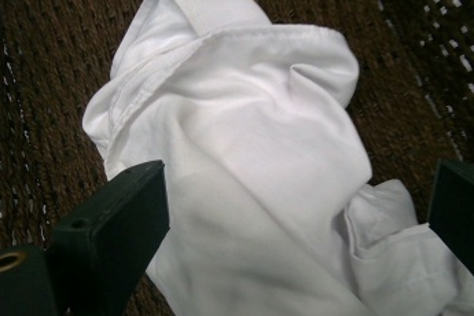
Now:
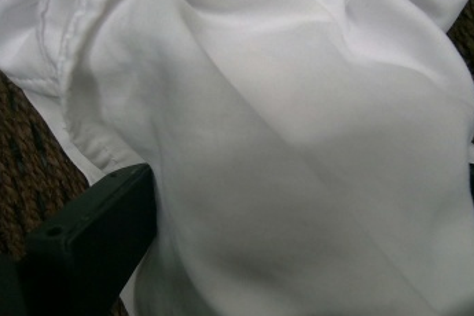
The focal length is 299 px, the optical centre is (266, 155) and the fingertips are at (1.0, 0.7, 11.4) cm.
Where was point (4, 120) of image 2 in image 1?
[88, 157]
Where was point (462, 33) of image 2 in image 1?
[371, 86]
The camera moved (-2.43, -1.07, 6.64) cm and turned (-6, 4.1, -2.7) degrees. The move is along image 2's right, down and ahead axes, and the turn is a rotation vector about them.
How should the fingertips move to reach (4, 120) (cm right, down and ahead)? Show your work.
In image 1: (88, 157)
Lens distortion: small
With the camera's turn undone = (88, 157) rotated by (6, -4.1, 2.7) degrees = (57, 116)
Shift in x = 57 - 4 = 53 px
Pixels from centre = 57 - 266 = -209 px
Depth = (focal length × move right - pixels from centre × move ahead) / shift = (299 × (-2.43) - (-209) × 6.64) / 53 = (-726.57 - (-1387.76)) / 53 = 661.19 / 53 = 12.5 cm
Right of the camera ≈ -11.1 cm
Down from the camera ≈ -1.5 cm
From the fingertips = (right, down, depth) - fingertips = (-11.1, -1.5, 12.5) - (1.0, 0.7, 11.4) = (-12.1, -2.2, 1.1) cm
Would closing now pinch that exact spot? no
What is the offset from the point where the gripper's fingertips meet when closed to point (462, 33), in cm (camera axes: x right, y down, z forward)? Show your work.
In image 1: (371, 86)
Lens distortion: small
With the camera's turn undone = (371, 86) rotated by (6, -4.1, 2.7) degrees = (354, 59)
Shift in x = 354 - 462 = -108 px
Pixels from centre = 354 - 266 = 88 px
Depth = (focal length × move right - pixels from centre × move ahead) / shift = (299 × (-2.43) - 88 × 6.64) / (-108) = (-726.57 - 584.32) / (-108) = -1310.89 / (-108) = 12.1 cm
Right of the camera = (x - centre x) × depth / focal length = (462 - 266) × 12.1 / 299 = 7.9 cm
Down from the camera = (y - centre y) × depth / focal length = (33 - 155) × 12.1 / 299 = -4.9 cm
From the fingertips = (right, down, depth) - fingertips = (7.9, -4.9, 12.1) - (1.0, 0.7, 11.4) = (6.9, -5.6, 0.7) cm
Would closing now pinch that exact spot? no
